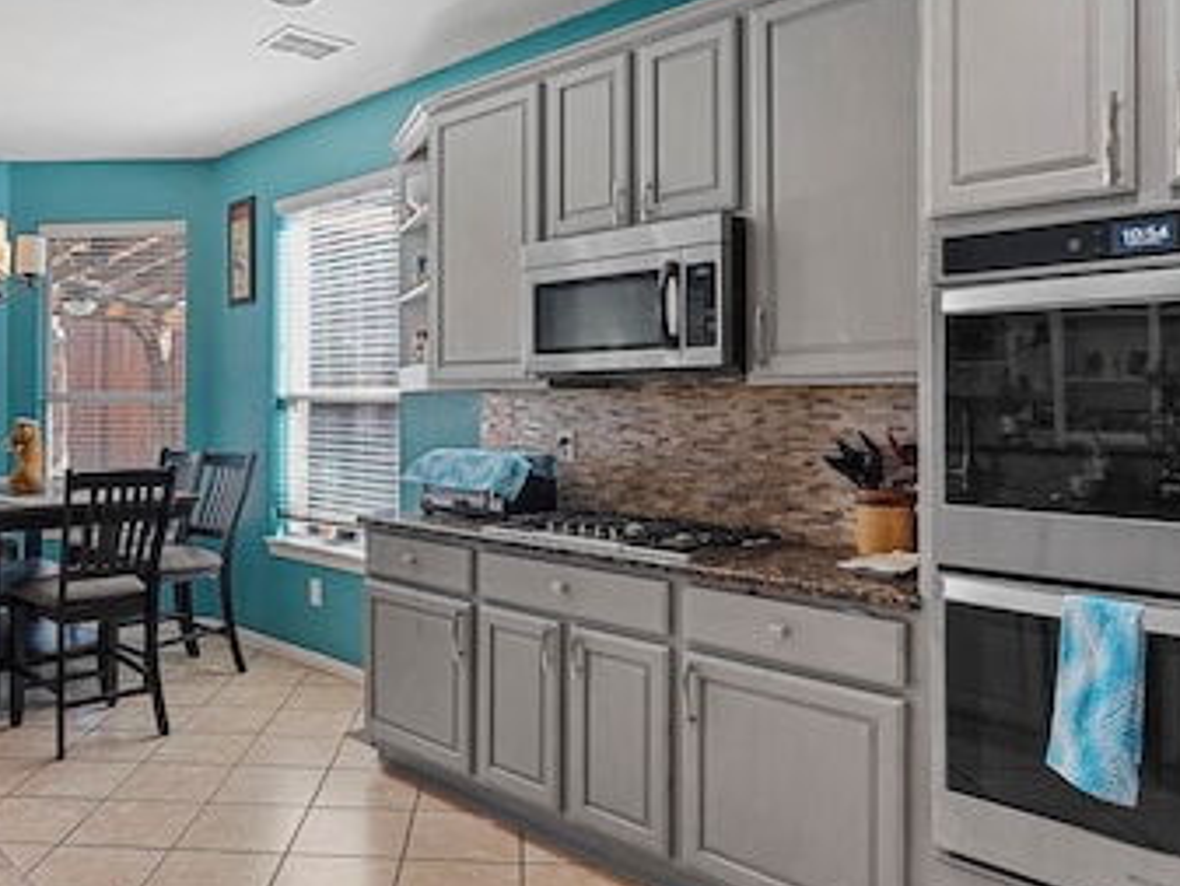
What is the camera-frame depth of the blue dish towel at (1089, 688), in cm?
186.7
